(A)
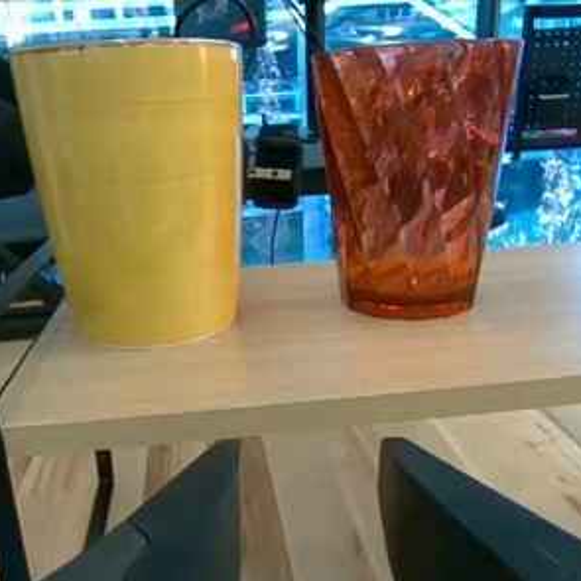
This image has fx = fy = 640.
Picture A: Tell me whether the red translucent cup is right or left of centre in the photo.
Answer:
Right
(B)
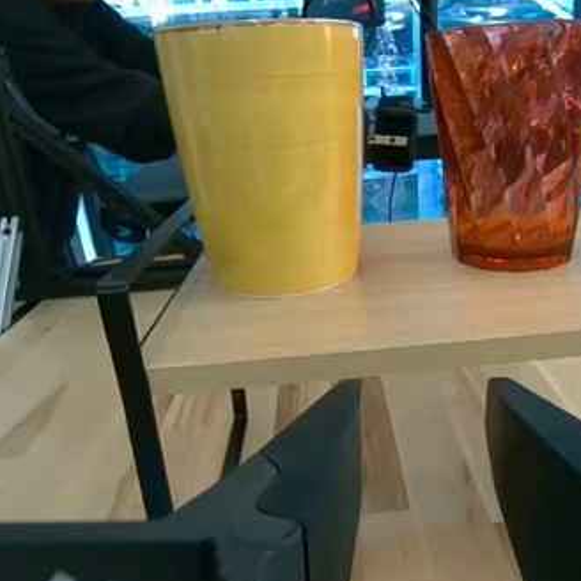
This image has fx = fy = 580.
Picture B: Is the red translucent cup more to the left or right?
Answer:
Right
